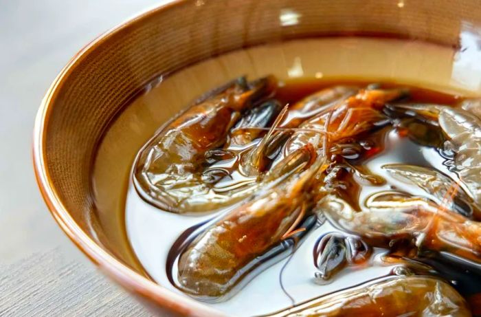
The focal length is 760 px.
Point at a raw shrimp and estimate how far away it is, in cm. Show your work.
Position in the image: (248, 231)
Endpoints: (187, 293), (322, 159)
Span in pixels = sqrt((322 - 187)**2 + (293 - 159)**2) = 190 px
Physical span ~ 7.5 cm
Depth = focal length * physical span / span in pixels = 760 * 7.5 / 190 = 30.0 cm
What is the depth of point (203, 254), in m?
0.29
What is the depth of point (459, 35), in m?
0.37
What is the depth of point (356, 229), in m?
0.30
